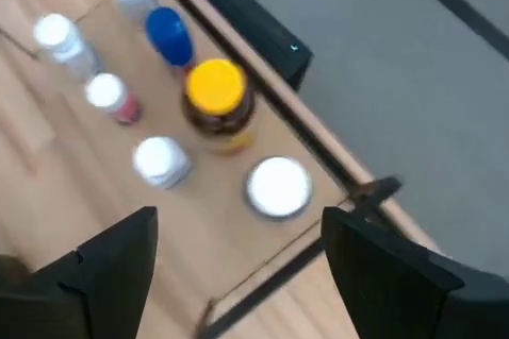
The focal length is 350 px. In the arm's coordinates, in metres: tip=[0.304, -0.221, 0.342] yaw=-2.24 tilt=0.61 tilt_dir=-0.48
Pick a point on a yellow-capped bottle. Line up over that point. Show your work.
Yellow-capped bottle: pixel (219, 105)
Where the gripper would land: (254, 236)
Gap right in the image ~ -0.026 m
Gap up in the image ~ 0.105 m
Image right, in the arm's axes = (cos(yaw), sin(yaw)) = (cos(-2.24), sin(-2.24)) = (-0.620, -0.784)
Image up, in the arm's axes = (-sin(yaw), cos(yaw)) = (0.784, -0.620)
Move = gap right * image right + gap up * image up = -0.026 * (-0.620, -0.784) + 0.105 * (0.784, -0.620) = (0.098, -0.045) m
Goal = tip + move = (0.304, -0.221) + (0.098, -0.045) = (0.402, -0.266) m
Distance to move = sqrt(0.098**2 + (-0.045)**2) = 0.108 m
Lined up already (within 0.02 m)? 0.108 >= 0.02, so no
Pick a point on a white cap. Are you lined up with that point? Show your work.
White cap: pixel (279, 180)
Where the gripper would land: (254, 236)
Gap right in the image ~ 0.023 m
Gap up in the image ~ 0.045 m
Image right, in the arm's axes = (cos(yaw), sin(yaw)) = (cos(-2.24), sin(-2.24)) = (-0.620, -0.784)
Image up, in the arm's axes = (-sin(yaw), cos(yaw)) = (0.784, -0.620)
Move = gap right * image right + gap up * image up = 0.023 * (-0.620, -0.784) + 0.045 * (0.784, -0.620) = (0.021, -0.046) m
Goal = tip + move = (0.304, -0.221) + (0.021, -0.046) = (0.325, -0.267) m
Distance to move = sqrt(0.021**2 + (-0.046)**2) = 0.051 m
Lined up (within 0.02 m)? 0.051 >= 0.02, so no
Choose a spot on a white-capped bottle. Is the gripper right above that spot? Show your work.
White-capped bottle: pixel (59, 37)
Where the gripper would land: (254, 236)
Gap right in the image ~ -0.206 m
Gap up in the image ~ 0.209 m
Image right, in the arm's axes = (cos(yaw), sin(yaw)) = (cos(-2.24), sin(-2.24)) = (-0.620, -0.784)
Image up, in the arm's axes = (-sin(yaw), cos(yaw)) = (0.784, -0.620)
Move = gap right * image right + gap up * image up = -0.206 * (-0.620, -0.784) + 0.209 * (0.784, -0.620) = (0.292, 0.032) m
Goal = tip + move = (0.304, -0.221) + (0.292, 0.032) = (0.596, -0.189) m
Distance to move = sqrt(0.292**2 + 0.032**2) = 0.294 m
Lined up (within 0.02 m)? 0.294 >= 0.02, so no
